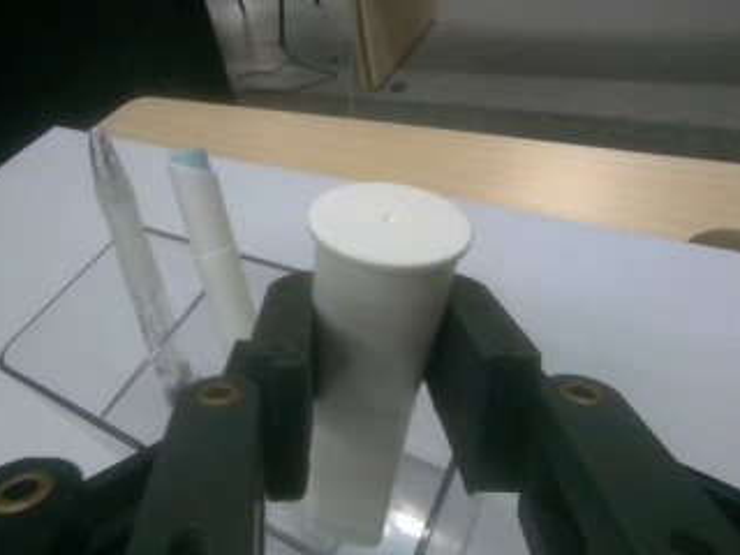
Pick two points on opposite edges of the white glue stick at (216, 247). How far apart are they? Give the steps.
True size: about 1.2 cm
Opposite edges: (195, 254), (235, 242)
Size in pixels = sqrt((235 - 195)^2 + (254 - 242)^2) = 42 px
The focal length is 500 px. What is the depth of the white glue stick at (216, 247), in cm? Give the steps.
Depth = focal length * true size / size in pixels = 500 * 1.2 / 42 = 14.3 cm
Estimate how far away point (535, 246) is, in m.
0.265
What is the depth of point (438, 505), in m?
0.189
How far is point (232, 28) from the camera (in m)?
2.434
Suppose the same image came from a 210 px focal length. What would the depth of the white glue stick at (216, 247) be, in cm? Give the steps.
Depth = focal length * true size / size in pixels = 210 * 1.2 / 42 = 6.0 cm
